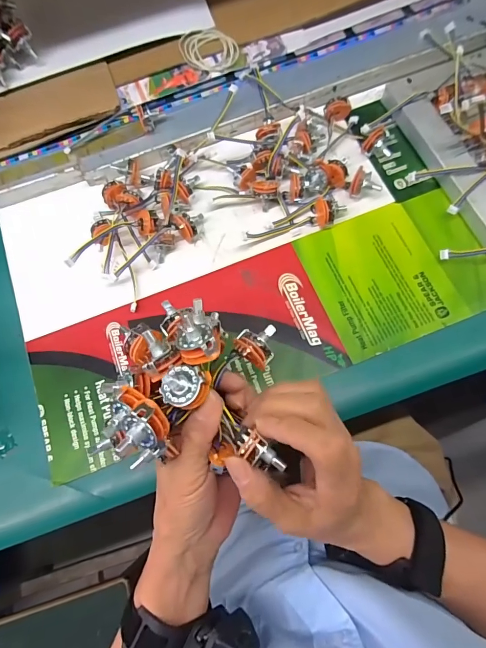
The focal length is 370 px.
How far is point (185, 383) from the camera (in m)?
0.20
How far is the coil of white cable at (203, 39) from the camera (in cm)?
41.5
